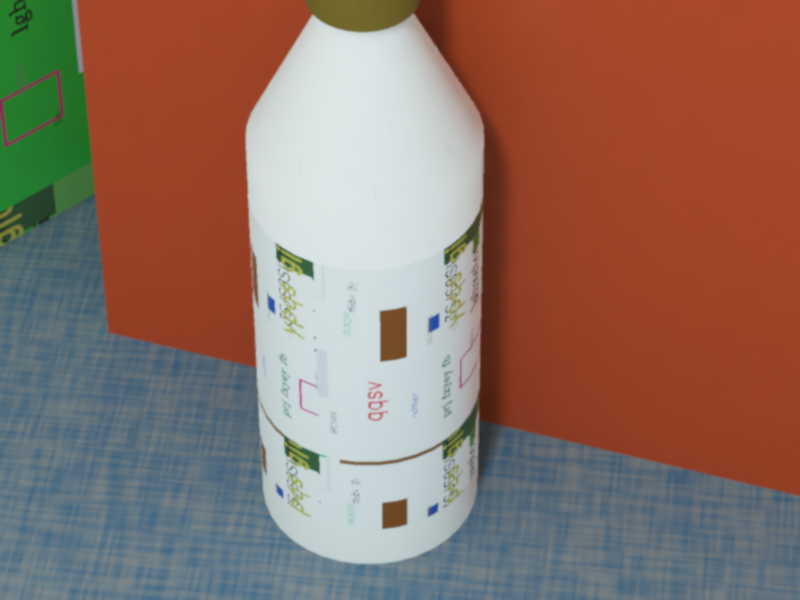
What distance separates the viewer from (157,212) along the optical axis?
95.6 centimetres

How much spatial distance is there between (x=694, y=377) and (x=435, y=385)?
87mm

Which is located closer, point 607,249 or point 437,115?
point 437,115

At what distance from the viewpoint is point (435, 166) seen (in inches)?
32.95

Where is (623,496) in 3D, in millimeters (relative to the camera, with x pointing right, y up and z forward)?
(67, -59, 951)

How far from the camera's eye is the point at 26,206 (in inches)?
40.38

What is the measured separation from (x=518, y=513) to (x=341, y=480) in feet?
0.214

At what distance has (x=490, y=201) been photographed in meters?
0.909

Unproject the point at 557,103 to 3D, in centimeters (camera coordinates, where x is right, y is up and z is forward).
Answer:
(4.3, 5.4, 87.5)

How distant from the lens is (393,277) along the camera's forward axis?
2.794 feet

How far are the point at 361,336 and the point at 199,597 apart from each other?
10.6 centimetres

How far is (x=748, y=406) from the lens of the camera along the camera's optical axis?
932mm

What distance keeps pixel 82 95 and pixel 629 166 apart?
213 mm

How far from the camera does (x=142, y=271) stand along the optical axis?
976 mm

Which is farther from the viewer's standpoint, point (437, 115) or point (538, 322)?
point (538, 322)

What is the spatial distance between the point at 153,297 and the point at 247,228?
0.165 ft

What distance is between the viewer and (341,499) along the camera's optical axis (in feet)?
2.997

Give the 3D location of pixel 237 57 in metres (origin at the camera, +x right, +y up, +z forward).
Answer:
(-0.046, 0.069, 0.902)

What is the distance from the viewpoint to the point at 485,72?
87.6cm

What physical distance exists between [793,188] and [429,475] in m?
0.135

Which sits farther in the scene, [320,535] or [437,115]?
[320,535]
